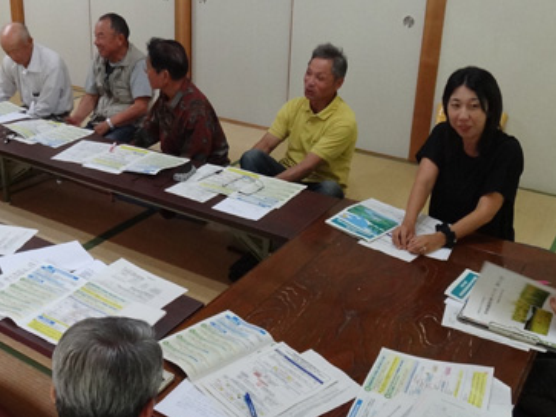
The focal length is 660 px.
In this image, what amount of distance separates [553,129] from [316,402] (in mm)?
3053

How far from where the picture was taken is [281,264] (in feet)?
6.75

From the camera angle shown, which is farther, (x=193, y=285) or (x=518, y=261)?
(x=193, y=285)

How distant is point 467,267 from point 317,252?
0.45m

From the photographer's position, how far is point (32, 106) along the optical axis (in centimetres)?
379

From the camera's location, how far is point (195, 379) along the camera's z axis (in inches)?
60.0

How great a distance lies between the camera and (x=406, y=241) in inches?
86.6

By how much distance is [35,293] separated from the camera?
6.04ft

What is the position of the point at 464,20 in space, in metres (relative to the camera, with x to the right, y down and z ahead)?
(1.11, -1.12, 4.01)

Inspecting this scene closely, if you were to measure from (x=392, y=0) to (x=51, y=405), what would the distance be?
3.17 meters

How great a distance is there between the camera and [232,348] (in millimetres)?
1634

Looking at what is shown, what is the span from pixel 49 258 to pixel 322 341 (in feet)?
2.98

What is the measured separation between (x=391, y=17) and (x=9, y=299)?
3.19m

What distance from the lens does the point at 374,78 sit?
14.5 ft

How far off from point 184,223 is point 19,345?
4.08ft

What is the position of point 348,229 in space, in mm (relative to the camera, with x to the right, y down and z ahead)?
(235, 68, 2298)

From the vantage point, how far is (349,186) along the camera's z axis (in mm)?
4064

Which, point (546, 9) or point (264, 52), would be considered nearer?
point (546, 9)

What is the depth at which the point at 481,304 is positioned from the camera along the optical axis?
6.21ft

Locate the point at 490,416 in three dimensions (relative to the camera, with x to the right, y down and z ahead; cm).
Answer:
(45, 44, 150)

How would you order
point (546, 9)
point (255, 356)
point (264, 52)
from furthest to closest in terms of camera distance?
point (264, 52)
point (546, 9)
point (255, 356)

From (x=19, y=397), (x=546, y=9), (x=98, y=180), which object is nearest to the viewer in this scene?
(x=19, y=397)
